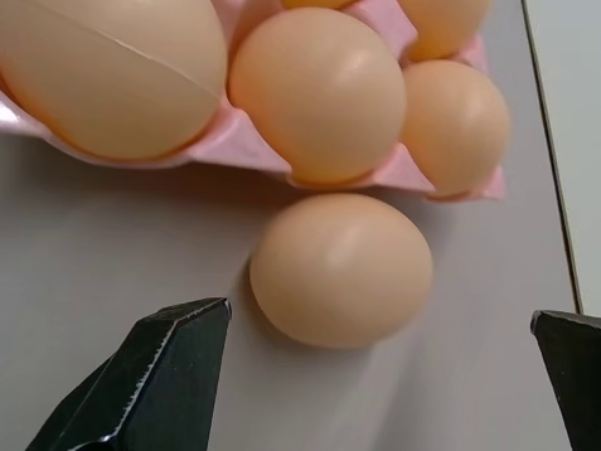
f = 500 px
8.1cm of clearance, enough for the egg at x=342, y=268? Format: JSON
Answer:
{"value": true}
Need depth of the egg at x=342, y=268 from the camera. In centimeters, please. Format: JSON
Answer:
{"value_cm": 10.9}
